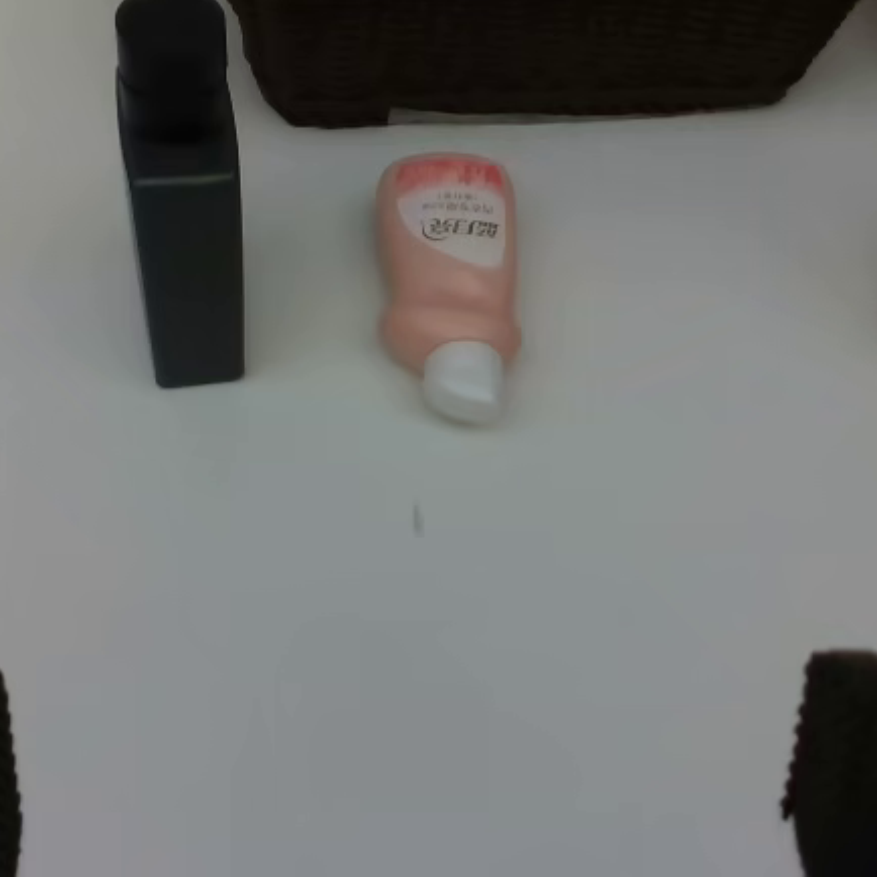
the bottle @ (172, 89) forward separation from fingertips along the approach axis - 26 cm.
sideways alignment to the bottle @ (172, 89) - 6 cm left.
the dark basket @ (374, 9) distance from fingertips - 39 cm.
